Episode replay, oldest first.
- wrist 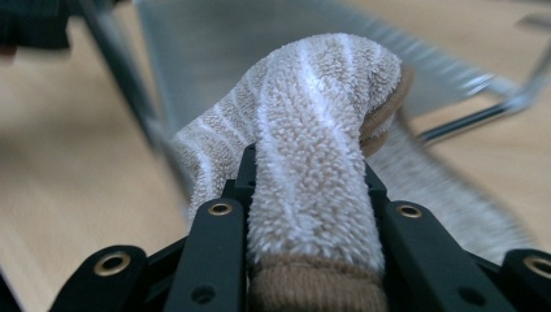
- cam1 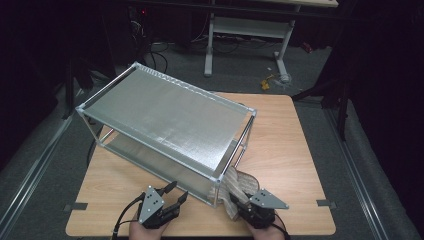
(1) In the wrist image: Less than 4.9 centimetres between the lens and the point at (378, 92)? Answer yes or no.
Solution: no
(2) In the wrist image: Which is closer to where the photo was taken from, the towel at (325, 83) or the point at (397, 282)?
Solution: The point at (397, 282) is in front.
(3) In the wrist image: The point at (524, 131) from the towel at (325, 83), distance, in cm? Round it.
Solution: roughly 20 centimetres
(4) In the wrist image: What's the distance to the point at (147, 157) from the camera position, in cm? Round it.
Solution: 21 centimetres, roughly.
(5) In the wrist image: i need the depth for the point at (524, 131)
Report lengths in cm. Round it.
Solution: Its depth is about 21 centimetres.
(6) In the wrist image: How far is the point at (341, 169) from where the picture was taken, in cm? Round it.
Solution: Somewhere near 8 centimetres.
